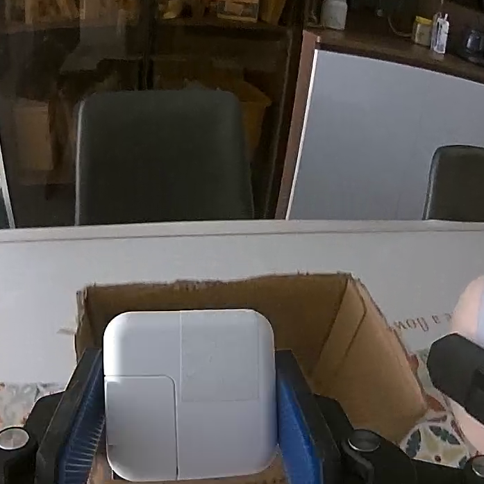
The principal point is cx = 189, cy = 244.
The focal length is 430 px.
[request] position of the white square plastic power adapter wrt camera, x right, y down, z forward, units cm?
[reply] (0.0, 3.3, 9.6)
